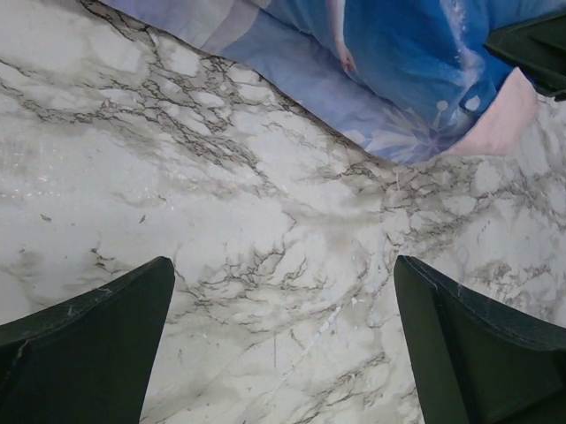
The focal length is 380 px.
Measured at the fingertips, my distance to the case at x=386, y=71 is 19 centimeters.
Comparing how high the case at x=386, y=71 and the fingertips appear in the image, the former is higher.
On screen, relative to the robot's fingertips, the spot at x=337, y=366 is lower.
